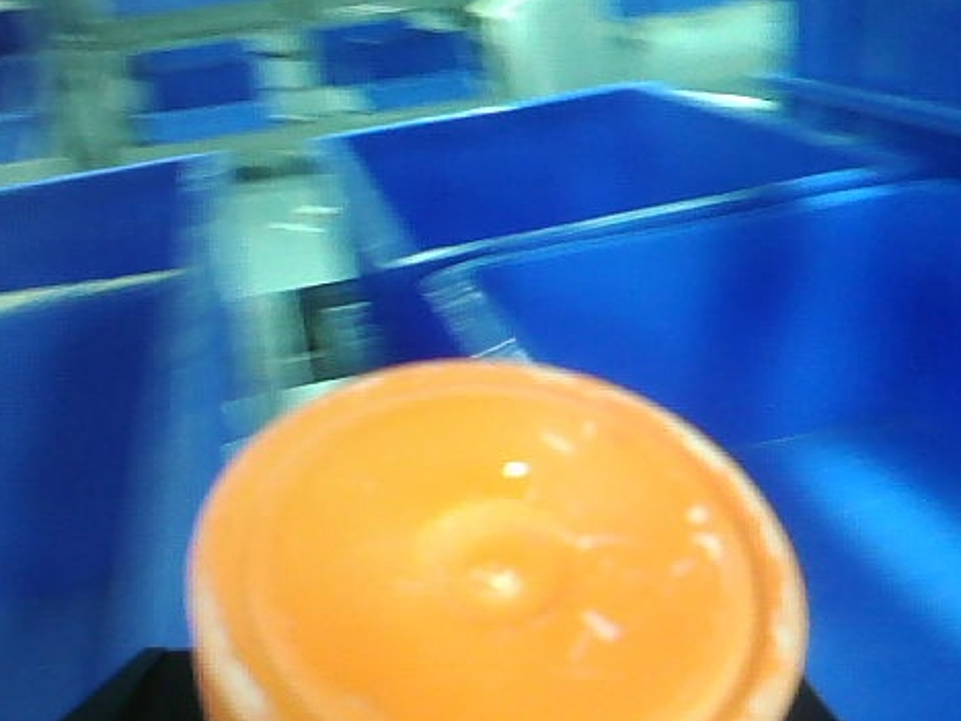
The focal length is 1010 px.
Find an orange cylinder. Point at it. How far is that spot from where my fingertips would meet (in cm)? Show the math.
Where the fingertips would meet: pixel (443, 672), depth ≈ 12.0 cm
Orange cylinder: pixel (495, 592), depth ≈ 8.6 cm
Ahead = object depth - fingertip depth = 8.6 - 12.0 = -3.4 cm
Right of the fingertips ≈ 0.4 cm
Down from the fingertips ≈ -1.5 cm
Total distance = √(ahead² + right² + down²) = √((-3.4)² + 0.4² + (-1.5)²) = 3.7 cm
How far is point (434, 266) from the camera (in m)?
0.590
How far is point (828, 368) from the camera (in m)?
0.666
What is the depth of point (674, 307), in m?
0.628
